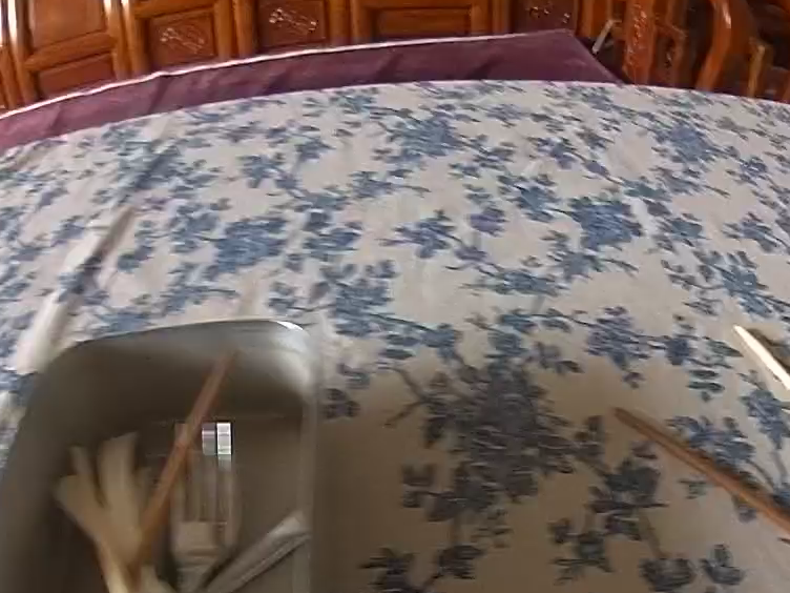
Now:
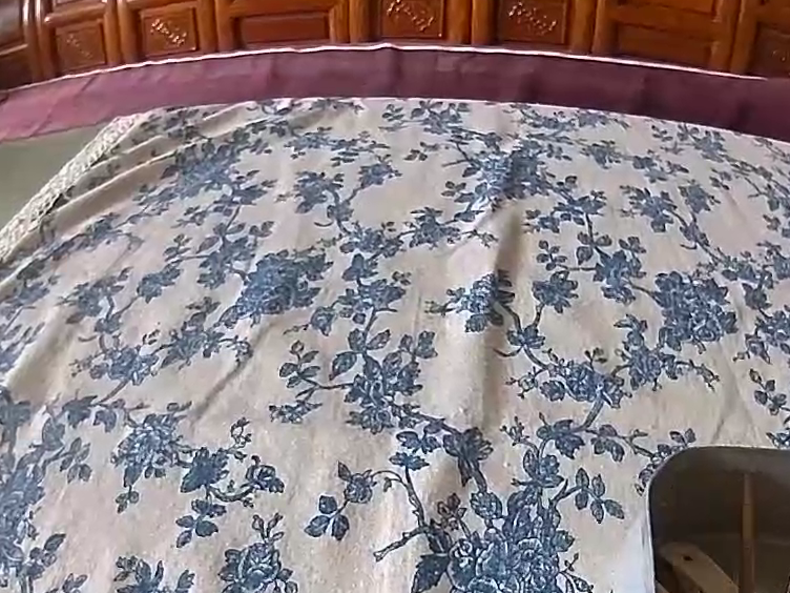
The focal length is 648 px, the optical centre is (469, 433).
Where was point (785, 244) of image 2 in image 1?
[383, 169]
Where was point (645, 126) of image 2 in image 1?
[300, 99]
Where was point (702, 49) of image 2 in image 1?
[460, 18]
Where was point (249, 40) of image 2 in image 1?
[48, 90]
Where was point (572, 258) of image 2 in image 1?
[162, 228]
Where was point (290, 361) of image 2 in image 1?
out of view
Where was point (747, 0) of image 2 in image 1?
out of view
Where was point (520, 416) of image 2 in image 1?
hidden
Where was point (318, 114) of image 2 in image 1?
[32, 155]
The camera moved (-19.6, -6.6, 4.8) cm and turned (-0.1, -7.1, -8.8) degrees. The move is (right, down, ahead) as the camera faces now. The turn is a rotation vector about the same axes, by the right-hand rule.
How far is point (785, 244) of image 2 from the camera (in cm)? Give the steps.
Same point in image 1: (383, 169)
Lens distortion: too large to triangulate
Depth by eye ≈ 39.6 cm
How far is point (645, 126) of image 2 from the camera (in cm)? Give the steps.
Same point in image 1: (300, 99)
Lens distortion: too large to triangulate
Depth by eye ≈ 50.8 cm
